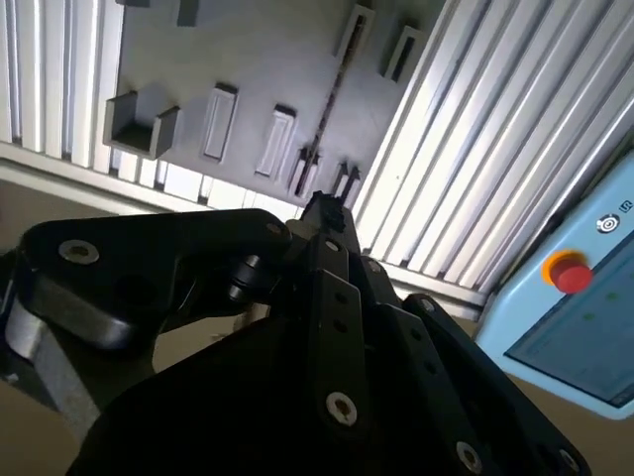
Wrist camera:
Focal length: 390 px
Q1. What's the distance between pixel x=488, y=303 and pixel x=495, y=299, in mm?
A1. 12

Q2. What's the distance between pixel x=423, y=132 and pixel x=39, y=352, in mm?
A2. 305

Q3. What's the distance between pixel x=28, y=48 and pixel x=425, y=270, in mm?
A3. 379

